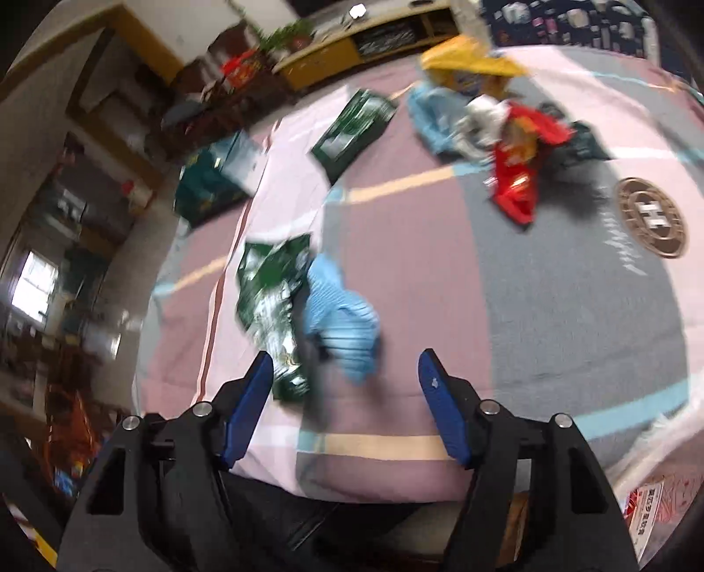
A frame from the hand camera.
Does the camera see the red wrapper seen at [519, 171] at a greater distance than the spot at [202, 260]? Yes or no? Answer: no
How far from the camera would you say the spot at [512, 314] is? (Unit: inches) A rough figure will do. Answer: Somewhere near 5 in.
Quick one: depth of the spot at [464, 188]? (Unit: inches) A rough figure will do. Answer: The spot at [464, 188] sits about 8 in away.
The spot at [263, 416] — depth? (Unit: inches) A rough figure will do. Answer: 7 in.
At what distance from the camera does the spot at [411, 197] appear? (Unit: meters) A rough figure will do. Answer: The spot at [411, 197] sits about 0.21 m away.
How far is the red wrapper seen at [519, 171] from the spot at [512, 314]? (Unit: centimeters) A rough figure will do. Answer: roughly 10 cm
